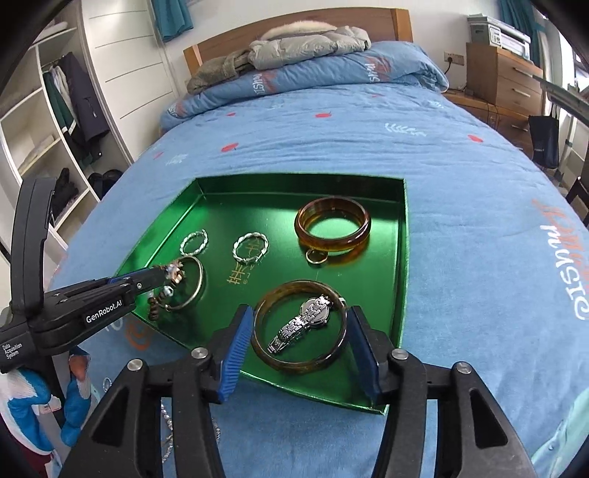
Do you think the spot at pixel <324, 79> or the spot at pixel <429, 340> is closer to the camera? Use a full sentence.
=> The spot at pixel <324, 79> and the spot at pixel <429, 340> differ in depth, and the closer of them is the spot at pixel <429, 340>.
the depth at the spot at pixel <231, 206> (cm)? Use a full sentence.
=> The distance from the camera to the spot at pixel <231, 206> is 29.8 centimetres.
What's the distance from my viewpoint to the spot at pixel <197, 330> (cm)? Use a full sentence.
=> The spot at pixel <197, 330> is at a depth of 18.2 centimetres.
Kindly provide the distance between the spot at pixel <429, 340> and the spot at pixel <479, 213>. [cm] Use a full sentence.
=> The distance from the spot at pixel <429, 340> to the spot at pixel <479, 213> is 18.0 centimetres.
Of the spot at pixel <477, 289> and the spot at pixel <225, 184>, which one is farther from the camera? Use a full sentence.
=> Between the spot at pixel <225, 184> and the spot at pixel <477, 289>, the one lying at greater depth is the spot at pixel <225, 184>.
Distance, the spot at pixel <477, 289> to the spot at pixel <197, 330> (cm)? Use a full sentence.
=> The spot at pixel <477, 289> and the spot at pixel <197, 330> sit about 25.6 centimetres from each other.
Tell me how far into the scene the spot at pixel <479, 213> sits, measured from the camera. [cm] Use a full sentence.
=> In camera coordinates, the spot at pixel <479, 213> has a depth of 21.1 centimetres.
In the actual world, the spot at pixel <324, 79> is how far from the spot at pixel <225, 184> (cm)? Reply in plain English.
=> Straight-line distance, the spot at pixel <324, 79> to the spot at pixel <225, 184>: 89.4 centimetres.
